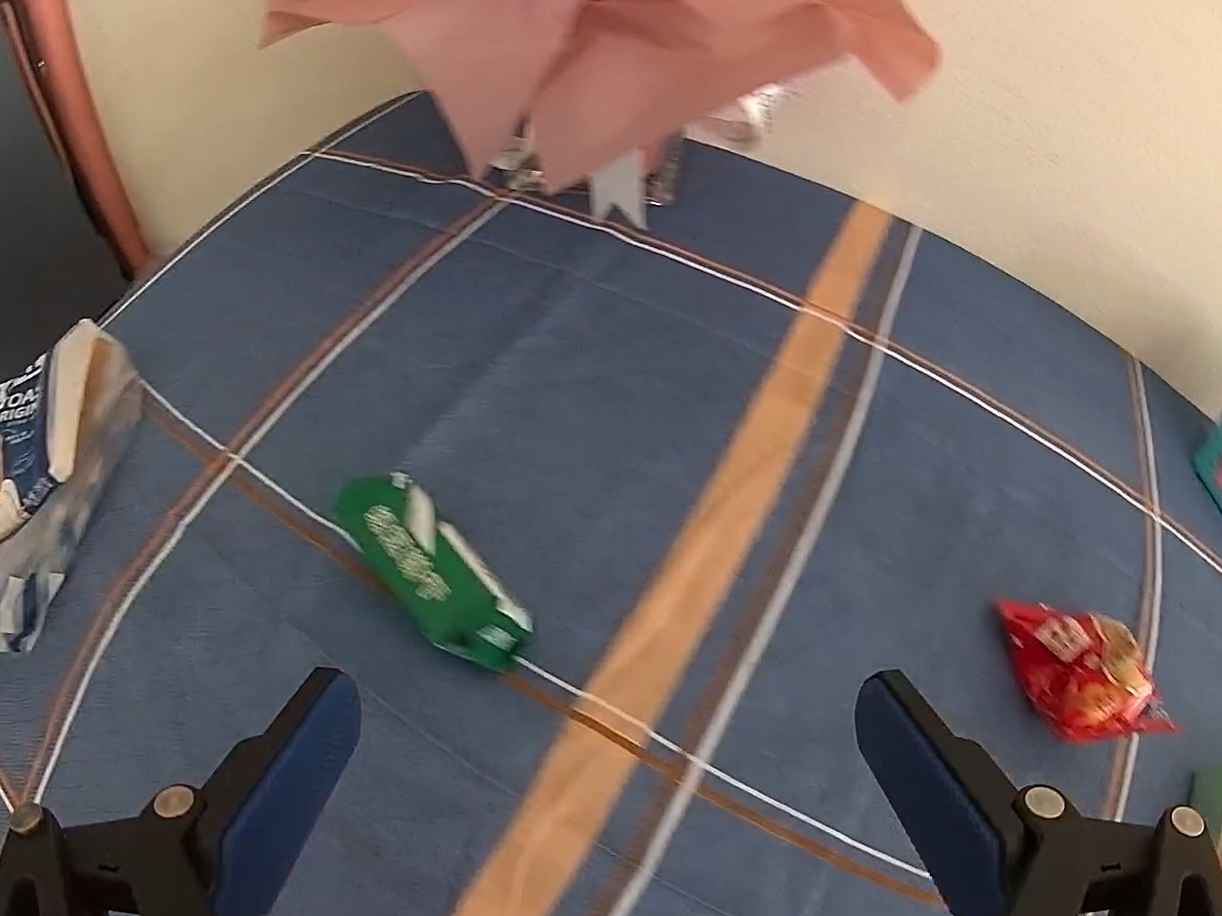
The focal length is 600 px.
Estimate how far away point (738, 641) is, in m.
0.207
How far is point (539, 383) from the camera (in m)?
0.262
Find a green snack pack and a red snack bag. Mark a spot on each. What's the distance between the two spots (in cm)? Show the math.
Green snack pack: pixel (433, 571), depth ≈ 17.5 cm
Red snack bag: pixel (1080, 670), depth ≈ 16.2 cm
Offset in the image plane ≈ 23.0 cm
Depth offset = 17.5 - 16.2 = 1.3 cm
Straight-line distance = √(offset in the image plane² + depth offset²) = √(23.0² + 1.3²) = 23.0 cm
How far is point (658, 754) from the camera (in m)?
0.187
